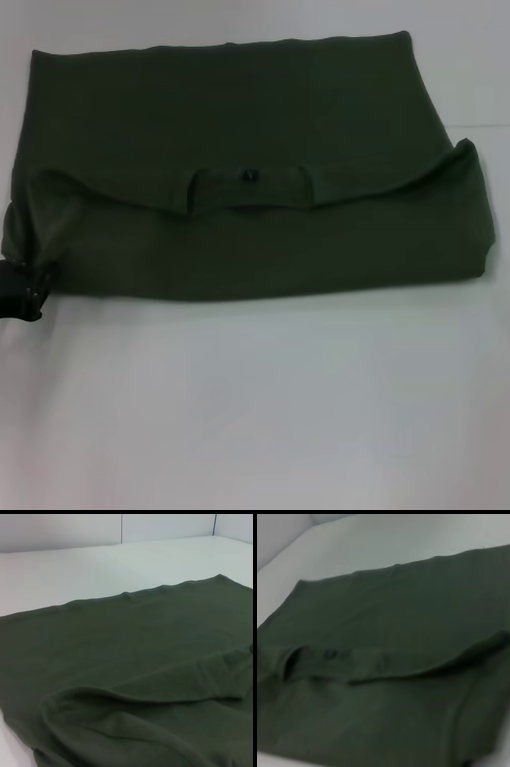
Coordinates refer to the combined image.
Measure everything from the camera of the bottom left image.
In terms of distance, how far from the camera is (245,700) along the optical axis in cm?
31.3

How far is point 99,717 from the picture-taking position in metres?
0.291

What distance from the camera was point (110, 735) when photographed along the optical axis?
270mm

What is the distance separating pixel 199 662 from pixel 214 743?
5.02 inches

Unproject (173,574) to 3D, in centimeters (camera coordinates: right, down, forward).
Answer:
(10.2, -14.2, 69.2)

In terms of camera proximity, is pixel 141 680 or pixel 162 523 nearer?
pixel 141 680

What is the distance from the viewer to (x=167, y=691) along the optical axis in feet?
1.062

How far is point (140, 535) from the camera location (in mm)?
944

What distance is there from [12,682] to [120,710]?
12.1 cm

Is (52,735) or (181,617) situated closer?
(52,735)

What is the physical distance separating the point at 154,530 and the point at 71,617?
0.580 m

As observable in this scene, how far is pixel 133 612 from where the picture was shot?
505 mm

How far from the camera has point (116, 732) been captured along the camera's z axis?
0.896 feet

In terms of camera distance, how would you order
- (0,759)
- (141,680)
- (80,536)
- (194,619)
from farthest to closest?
1. (80,536)
2. (194,619)
3. (141,680)
4. (0,759)

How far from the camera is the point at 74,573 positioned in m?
0.669

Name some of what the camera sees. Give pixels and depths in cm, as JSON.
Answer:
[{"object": "shirt", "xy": [145, 673], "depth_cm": 35.6}]

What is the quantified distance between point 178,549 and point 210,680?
2.055 feet

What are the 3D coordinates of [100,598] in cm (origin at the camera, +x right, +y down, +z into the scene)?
(-4.5, -7.2, 55.6)
